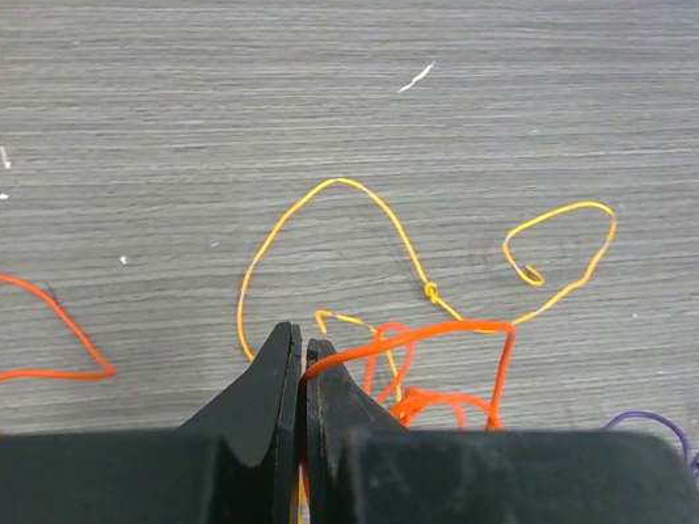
Tell me the distance between the camera and the surface at x=584, y=76. Answer in mm. 295
How far is the surface at x=164, y=425 located from the surface at x=597, y=185 in mm? 220
which one closer to camera, the surface at x=164, y=425 or the surface at x=597, y=185? surface at x=164, y=425
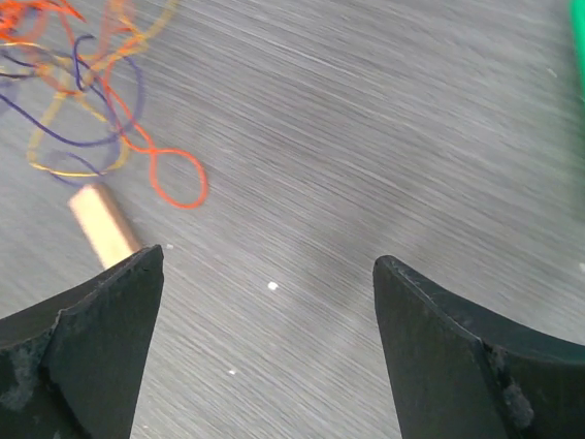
Tell me the distance between the camera and the surface at x=555, y=99. Answer in mm. 250
How far is the surface at x=248, y=193 located from the surface at x=106, y=177 in mm? 118
which one closer to camera, the surface at x=106, y=177 or the surface at x=404, y=294? surface at x=404, y=294
